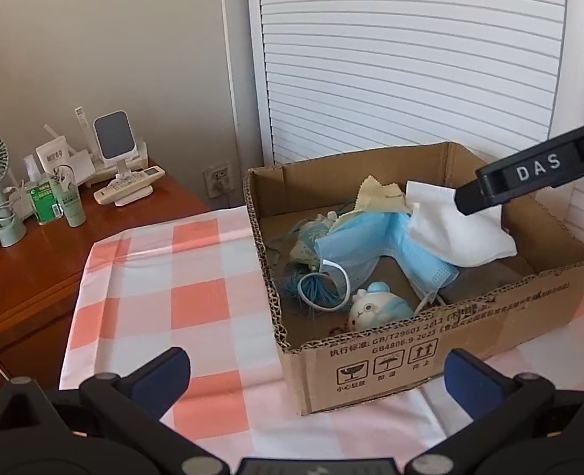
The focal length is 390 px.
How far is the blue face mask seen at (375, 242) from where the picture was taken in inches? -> 12.8 inches
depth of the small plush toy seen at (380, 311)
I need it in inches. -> 10.0 inches
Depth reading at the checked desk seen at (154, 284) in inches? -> 15.1 inches
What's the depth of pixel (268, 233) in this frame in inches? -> 16.4 inches
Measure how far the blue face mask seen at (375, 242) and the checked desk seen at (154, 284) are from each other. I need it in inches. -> 8.8 inches
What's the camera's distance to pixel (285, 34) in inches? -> 32.1 inches
